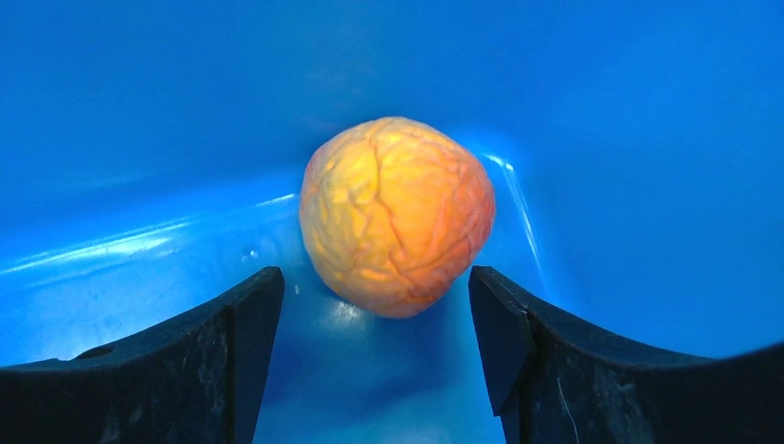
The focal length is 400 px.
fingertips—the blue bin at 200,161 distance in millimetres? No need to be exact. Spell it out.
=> Seventy-one millimetres.
